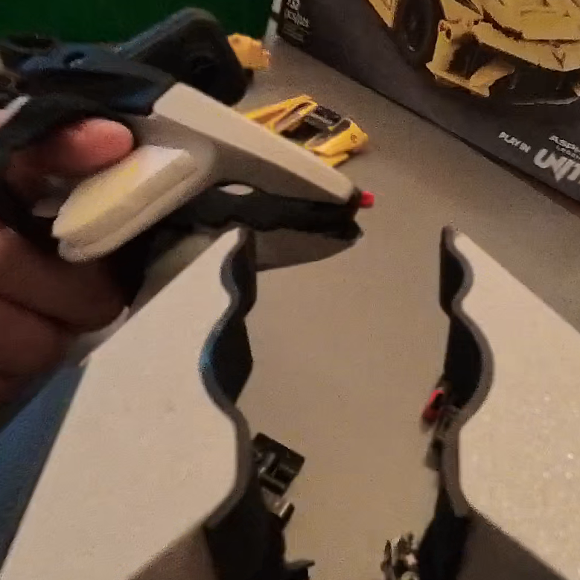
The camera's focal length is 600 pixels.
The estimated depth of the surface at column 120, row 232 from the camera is 6.3 in.
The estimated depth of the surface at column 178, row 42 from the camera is 10.6 in.
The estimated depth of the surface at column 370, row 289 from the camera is 13.9 in.
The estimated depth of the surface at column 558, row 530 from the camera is 2.5 in.
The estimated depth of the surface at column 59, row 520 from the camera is 2.9 in.
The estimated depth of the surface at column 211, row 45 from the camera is 10.9 in.
